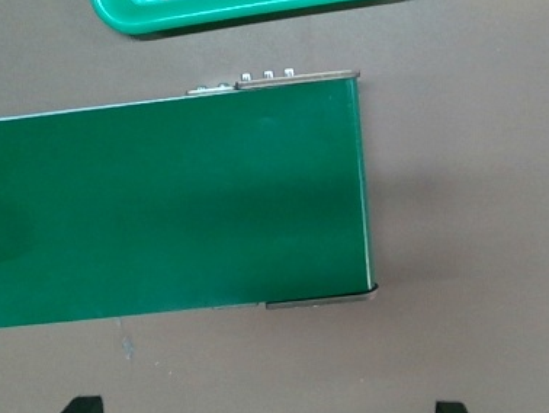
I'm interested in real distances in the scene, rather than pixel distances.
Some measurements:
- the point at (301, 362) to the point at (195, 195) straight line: 19.5 cm
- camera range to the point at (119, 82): 44.6 cm
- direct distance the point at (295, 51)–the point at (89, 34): 15.9 cm
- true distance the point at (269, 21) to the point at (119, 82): 12.6 cm
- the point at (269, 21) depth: 42.7 cm
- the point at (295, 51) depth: 43.1 cm
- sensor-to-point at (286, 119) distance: 37.4 cm
